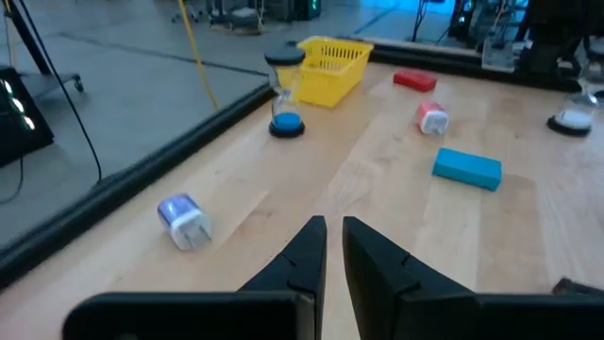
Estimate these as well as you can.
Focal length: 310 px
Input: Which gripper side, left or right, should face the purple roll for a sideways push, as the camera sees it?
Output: left
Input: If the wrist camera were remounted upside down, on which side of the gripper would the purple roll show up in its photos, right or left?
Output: right
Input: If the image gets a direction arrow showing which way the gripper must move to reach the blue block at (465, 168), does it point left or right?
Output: right
